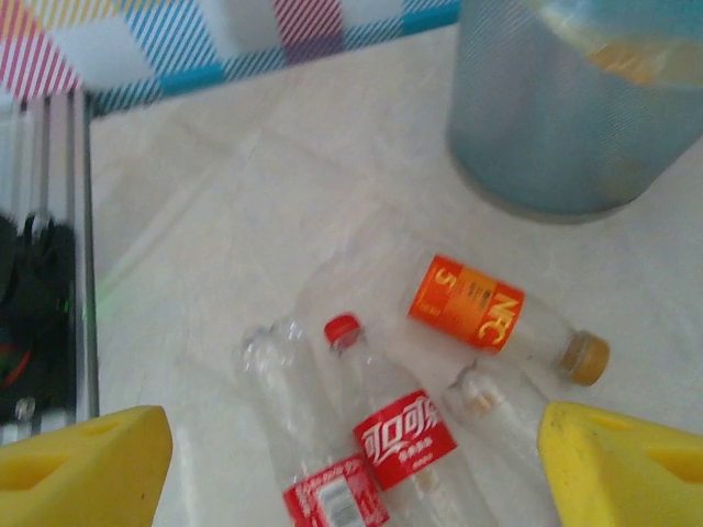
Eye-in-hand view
- Robot self-check: advance 7.7 cm in gripper direction; still short of the red label at x=406, y=436?
- yes
- Should the TCP slide left or right to align with the red label at x=406, y=436? Tell me briefly.
- Should be right.
- Robot, how far up or down in your own frame do you need to shift to line up with the red label at x=406, y=436? Round it. Tell me briefly.
- 15 cm down.
